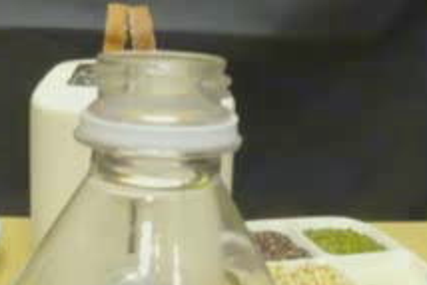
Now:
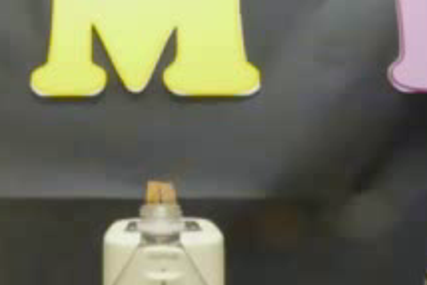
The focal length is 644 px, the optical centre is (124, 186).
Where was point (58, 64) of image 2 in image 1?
out of view
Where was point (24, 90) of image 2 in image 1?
out of view
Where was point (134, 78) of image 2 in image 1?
out of view
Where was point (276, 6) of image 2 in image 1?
out of view
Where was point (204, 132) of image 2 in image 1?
out of view
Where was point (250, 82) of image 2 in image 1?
out of view
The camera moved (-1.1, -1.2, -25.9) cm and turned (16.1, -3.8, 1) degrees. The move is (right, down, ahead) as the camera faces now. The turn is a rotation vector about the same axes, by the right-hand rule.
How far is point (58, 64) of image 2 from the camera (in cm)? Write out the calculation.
In image 1: out of view, so can't triangulate
Estimated depth ≈ 91.8 cm
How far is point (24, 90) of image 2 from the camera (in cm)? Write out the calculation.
In image 1: out of view, so can't triangulate
Estimated depth ≈ 91.3 cm
